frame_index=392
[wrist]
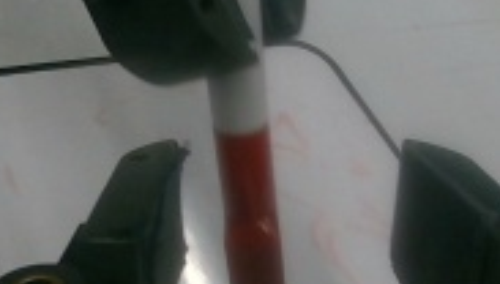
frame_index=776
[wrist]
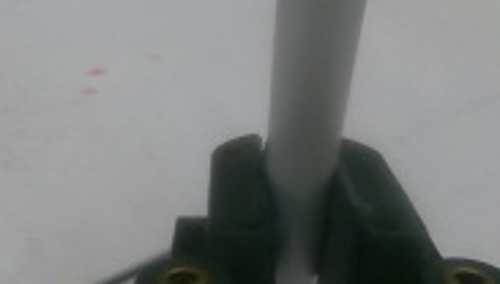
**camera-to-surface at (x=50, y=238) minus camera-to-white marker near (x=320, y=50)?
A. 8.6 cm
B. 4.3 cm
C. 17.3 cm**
A

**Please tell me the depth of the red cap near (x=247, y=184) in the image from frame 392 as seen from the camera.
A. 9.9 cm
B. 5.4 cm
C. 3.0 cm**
A

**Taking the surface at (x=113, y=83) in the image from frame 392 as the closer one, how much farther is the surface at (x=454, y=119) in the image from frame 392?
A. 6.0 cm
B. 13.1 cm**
A

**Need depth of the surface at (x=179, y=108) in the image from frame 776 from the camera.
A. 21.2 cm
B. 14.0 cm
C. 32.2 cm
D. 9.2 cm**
A

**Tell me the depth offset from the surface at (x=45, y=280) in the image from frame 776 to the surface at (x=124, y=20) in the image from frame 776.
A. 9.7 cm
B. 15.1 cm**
A

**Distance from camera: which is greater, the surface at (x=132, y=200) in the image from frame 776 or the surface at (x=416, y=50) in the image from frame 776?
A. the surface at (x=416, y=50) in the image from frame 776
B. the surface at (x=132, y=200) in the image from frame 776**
A

